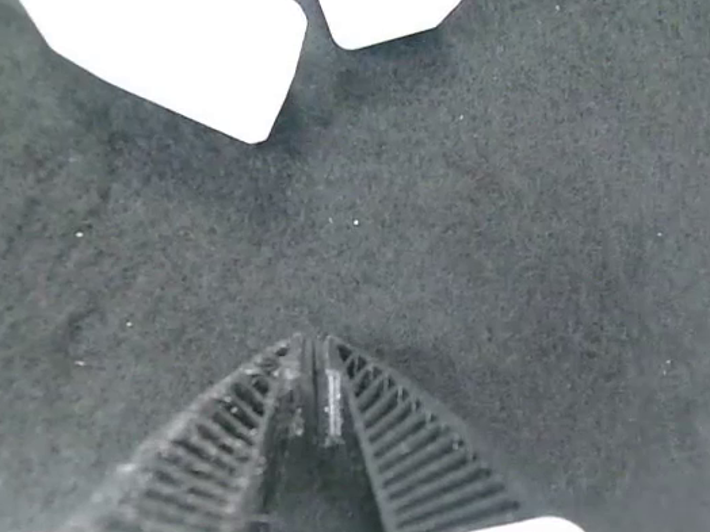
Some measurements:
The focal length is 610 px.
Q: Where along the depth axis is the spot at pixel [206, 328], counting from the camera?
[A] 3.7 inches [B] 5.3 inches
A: [B]
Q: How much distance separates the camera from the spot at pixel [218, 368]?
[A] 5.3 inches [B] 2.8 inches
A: [A]
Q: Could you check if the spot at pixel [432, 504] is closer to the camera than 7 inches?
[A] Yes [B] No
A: [A]
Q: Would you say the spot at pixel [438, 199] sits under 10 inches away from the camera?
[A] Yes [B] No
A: [A]
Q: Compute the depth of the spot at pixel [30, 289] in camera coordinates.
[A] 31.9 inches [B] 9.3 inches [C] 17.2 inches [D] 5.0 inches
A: [D]
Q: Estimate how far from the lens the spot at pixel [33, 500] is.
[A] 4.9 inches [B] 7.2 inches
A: [A]
